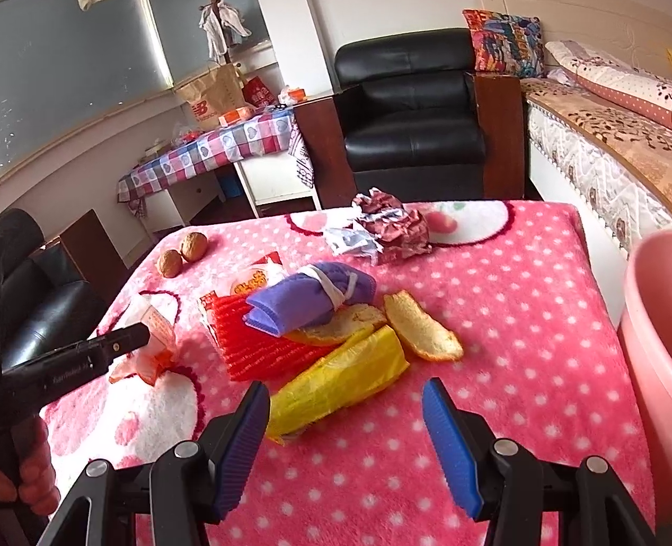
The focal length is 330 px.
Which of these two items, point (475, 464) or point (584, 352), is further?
point (584, 352)

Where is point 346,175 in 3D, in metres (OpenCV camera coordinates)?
(0.044, -0.421, 1.367)

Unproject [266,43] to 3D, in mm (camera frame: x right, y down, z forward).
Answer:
(-443, -1456, 1649)

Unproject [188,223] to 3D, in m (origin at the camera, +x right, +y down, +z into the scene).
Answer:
(-0.916, -0.320, 1.881)

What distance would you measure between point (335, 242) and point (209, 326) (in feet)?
0.426

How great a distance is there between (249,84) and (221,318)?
2.083m

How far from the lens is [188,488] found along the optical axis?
0.058m

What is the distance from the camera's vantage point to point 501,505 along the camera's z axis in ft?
0.164

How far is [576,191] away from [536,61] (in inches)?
39.63

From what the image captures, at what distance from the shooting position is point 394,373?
0.583 feet

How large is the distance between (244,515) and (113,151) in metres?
2.238

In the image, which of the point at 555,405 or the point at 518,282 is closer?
the point at 555,405

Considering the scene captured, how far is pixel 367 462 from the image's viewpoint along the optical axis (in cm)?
14.7

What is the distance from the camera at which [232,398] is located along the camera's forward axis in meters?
0.203

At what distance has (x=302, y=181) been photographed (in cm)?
141.2

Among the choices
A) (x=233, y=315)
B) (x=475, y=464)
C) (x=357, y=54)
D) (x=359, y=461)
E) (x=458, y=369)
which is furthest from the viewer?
(x=357, y=54)

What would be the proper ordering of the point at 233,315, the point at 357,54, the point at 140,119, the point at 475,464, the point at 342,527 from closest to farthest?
the point at 475,464
the point at 342,527
the point at 233,315
the point at 357,54
the point at 140,119

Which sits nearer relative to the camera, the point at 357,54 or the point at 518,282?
the point at 518,282

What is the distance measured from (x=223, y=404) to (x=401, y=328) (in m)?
0.131

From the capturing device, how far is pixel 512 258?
0.781 feet

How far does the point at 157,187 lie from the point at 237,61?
975 millimetres

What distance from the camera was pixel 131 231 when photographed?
1.821 metres

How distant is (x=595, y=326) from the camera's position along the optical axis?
158 millimetres
